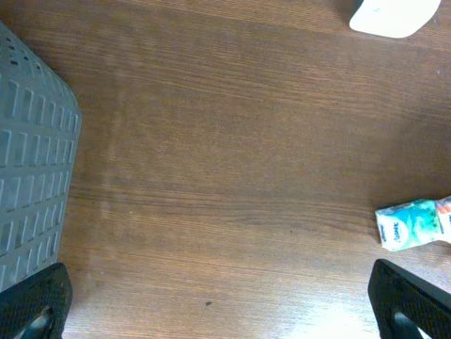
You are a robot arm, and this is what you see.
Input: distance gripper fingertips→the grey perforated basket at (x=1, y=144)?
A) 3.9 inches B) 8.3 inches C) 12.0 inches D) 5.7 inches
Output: B
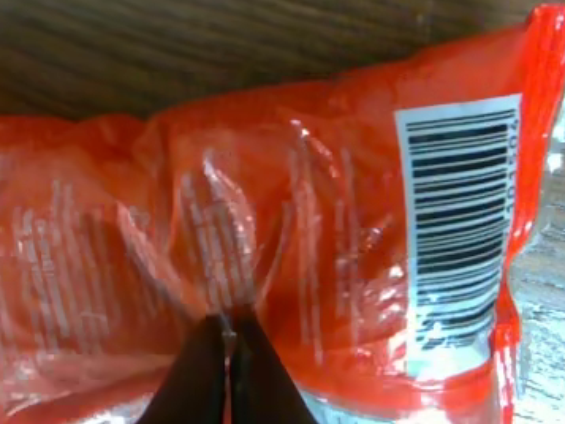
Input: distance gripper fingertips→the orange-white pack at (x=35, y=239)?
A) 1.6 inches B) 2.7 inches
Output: A
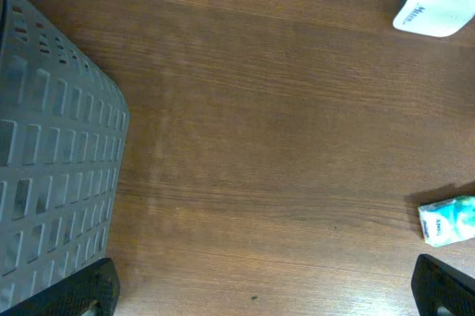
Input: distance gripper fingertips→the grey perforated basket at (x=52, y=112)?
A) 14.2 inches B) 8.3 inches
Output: B
